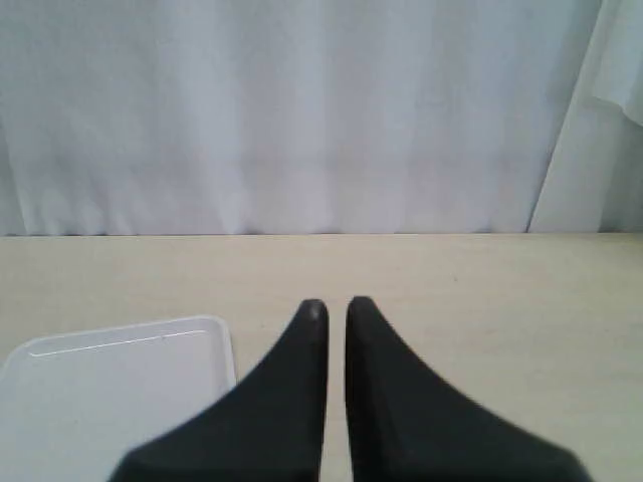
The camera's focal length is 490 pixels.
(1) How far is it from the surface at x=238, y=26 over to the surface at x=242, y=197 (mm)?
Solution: 228 mm
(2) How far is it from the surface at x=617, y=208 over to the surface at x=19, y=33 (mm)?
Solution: 853 mm
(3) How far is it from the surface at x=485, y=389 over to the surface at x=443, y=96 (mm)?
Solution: 376 mm
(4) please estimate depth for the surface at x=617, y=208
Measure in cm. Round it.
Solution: 76 cm
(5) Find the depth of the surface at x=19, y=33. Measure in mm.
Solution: 595 mm
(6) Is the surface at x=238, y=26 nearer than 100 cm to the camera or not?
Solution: Yep
